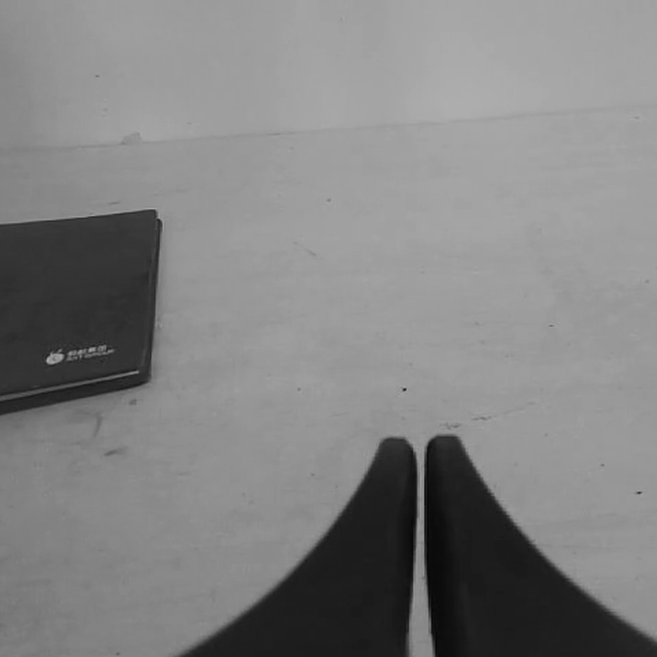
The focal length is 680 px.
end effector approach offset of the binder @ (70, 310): 28.7 cm
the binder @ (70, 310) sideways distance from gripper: 21.1 cm left
